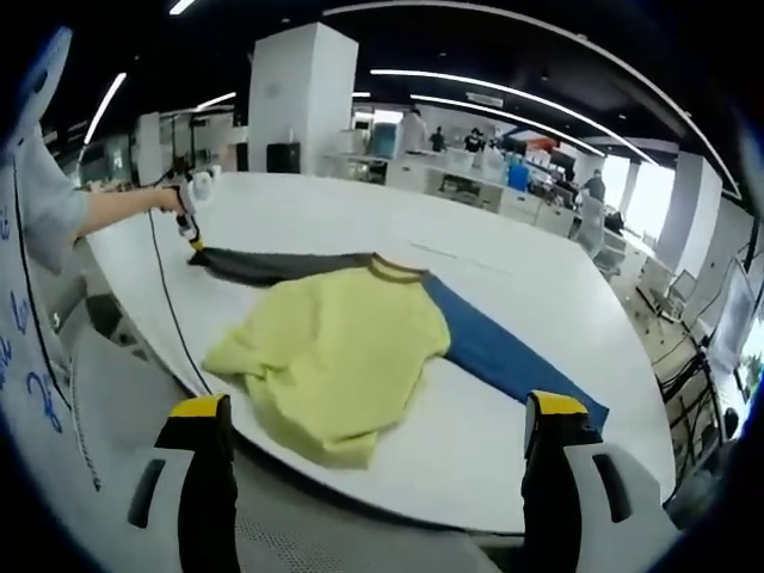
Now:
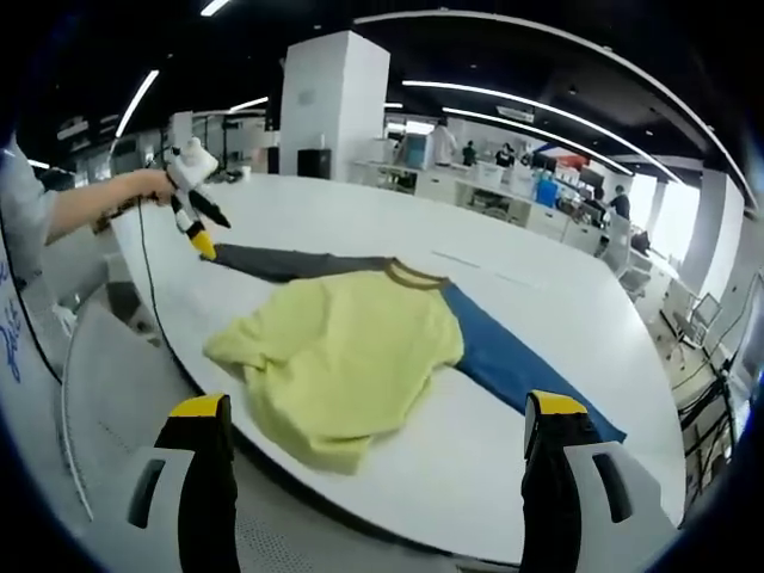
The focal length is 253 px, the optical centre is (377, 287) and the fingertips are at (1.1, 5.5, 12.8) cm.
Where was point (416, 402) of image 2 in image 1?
[413, 394]
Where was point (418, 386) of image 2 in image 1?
[413, 379]
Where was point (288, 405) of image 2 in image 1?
[295, 411]
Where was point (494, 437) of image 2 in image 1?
[488, 423]
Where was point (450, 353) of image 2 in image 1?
[438, 344]
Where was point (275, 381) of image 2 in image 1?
[277, 388]
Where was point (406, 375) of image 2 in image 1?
[400, 369]
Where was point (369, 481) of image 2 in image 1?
[379, 473]
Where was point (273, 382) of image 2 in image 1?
[276, 389]
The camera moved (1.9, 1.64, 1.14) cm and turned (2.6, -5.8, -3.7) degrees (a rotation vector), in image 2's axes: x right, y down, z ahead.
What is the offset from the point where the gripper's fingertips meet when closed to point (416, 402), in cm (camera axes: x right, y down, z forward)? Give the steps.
Match in image 1: (413, 394)
Lens distortion: too large to triangulate
Depth by eye ≈ 27.3 cm
Right of the camera ≈ 4.6 cm
Down from the camera ≈ 13.4 cm
From the fingertips = (right, down, depth) - fingertips = (4.6, 13.4, 27.3) - (1.1, 5.5, 12.8) = (3.5, 7.9, 14.5) cm
Would the fingertips close on that exact spot? no
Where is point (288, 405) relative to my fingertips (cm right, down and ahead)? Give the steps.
Match in image 1: (295, 411)
Lens distortion: significant, but it mostly cancels in the depth
With the camera's turn undone = (295, 411) rotated by (-2.6, 5.8, 3.7) degrees = (313, 417)
Parallax in x = 313 - 288 = 25 px
Pixels from centre = 313 - 377 = -64 px
Depth = (focal length * move right - pixels from centre * move ahead) / parallax = (253 * 1.9 - (-64) * 1.14) / 25 = (480.7 - (-72.96)) / 25 = 553.66 / 25 = 22.1 cm
Right of the camera ≈ -8.9 cm
Down from the camera ≈ 11.6 cm
From the fingertips = (right, down, depth) - fingertips = (-8.9, 11.6, 22.1) - (1.1, 5.5, 12.8) = (-10.0, 6.1, 9.3) cm
Would the fingertips close on that exact spot? no
